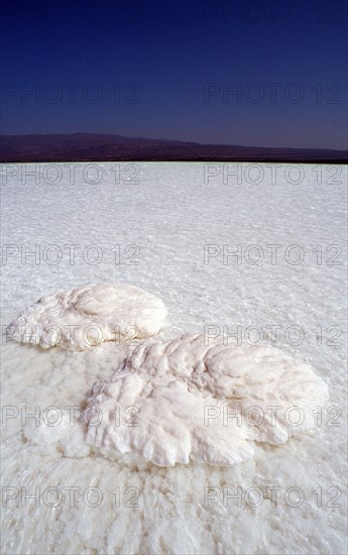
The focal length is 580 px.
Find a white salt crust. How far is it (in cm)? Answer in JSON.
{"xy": [192, 406], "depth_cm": 133.2}
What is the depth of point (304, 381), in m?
1.427
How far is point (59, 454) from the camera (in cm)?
129.3
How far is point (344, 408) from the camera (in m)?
1.417
